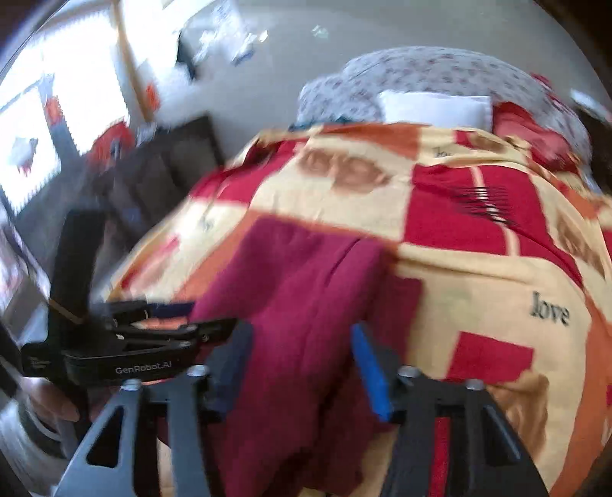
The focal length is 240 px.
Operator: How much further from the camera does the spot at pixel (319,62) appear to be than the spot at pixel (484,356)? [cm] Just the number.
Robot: 75.0
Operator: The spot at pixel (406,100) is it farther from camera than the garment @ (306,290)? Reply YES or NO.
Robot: YES
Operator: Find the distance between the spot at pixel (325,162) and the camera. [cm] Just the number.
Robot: 41.7
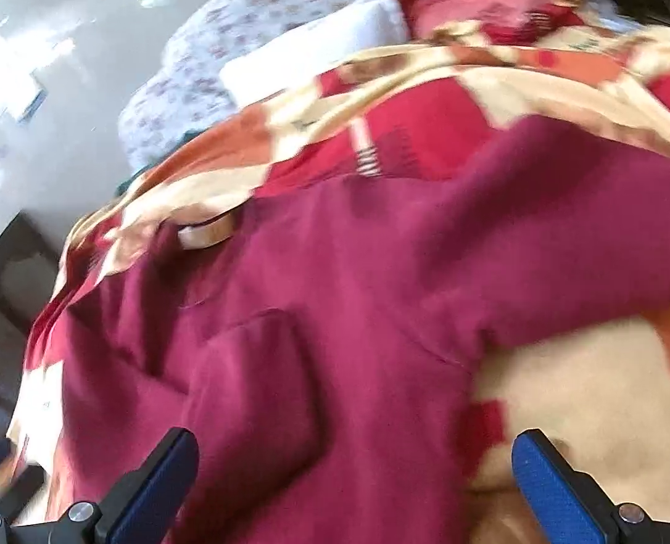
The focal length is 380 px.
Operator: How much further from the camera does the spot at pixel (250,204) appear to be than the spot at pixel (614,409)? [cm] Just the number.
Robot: 20.4
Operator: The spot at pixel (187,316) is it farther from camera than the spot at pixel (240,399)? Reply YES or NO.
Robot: YES
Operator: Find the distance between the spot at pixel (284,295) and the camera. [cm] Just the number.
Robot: 25.7
